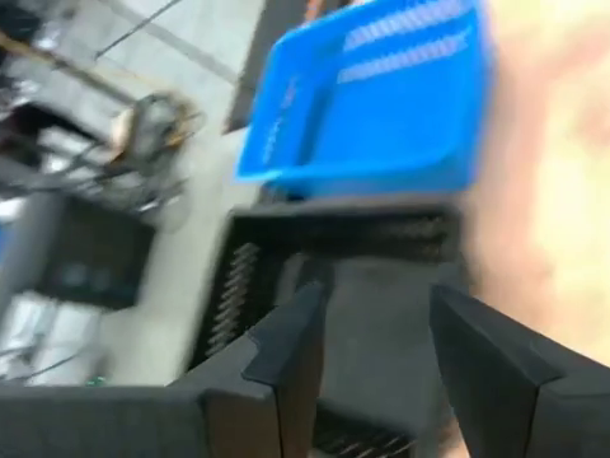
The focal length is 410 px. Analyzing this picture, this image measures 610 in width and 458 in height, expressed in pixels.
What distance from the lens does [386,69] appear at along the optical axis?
0.277 m

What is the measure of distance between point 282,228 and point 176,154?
2319 mm

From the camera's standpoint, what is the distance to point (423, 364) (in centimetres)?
20.0

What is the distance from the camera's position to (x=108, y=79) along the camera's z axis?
3.403 metres

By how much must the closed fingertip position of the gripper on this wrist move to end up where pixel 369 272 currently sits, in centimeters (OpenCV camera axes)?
(1.9, 0.6, 13.2)

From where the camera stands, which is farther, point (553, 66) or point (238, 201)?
point (238, 201)

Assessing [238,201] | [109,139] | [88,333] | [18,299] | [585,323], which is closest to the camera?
[585,323]

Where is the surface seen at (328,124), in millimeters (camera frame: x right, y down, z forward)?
(18, -77, 303)

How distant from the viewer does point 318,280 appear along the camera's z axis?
0.264m

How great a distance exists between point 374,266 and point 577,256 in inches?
4.14

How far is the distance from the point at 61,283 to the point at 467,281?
209.9 cm

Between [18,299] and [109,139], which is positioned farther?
[109,139]

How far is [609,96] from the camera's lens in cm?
18.4

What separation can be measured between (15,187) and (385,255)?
91.86 inches

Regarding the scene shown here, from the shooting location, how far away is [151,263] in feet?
7.113

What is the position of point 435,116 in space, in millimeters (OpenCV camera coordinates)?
(79, -68, 244)

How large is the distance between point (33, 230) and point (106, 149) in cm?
85.1

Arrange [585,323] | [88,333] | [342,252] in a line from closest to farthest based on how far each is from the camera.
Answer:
[585,323] < [342,252] < [88,333]

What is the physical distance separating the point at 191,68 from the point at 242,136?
39.13 inches

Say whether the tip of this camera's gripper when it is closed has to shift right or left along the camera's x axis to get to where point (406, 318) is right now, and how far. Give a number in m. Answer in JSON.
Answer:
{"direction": "right", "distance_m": 0.034}

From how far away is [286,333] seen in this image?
7.6cm

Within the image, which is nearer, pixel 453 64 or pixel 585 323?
pixel 585 323

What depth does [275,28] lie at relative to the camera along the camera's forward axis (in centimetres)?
213.4

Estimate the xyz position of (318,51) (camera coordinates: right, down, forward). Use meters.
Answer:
(0.010, -0.122, 0.284)

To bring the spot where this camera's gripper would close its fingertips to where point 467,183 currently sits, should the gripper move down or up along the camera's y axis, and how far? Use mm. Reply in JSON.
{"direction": "up", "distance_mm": 45}

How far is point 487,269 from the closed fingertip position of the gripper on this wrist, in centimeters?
11.4

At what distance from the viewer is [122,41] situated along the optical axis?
379.0 cm
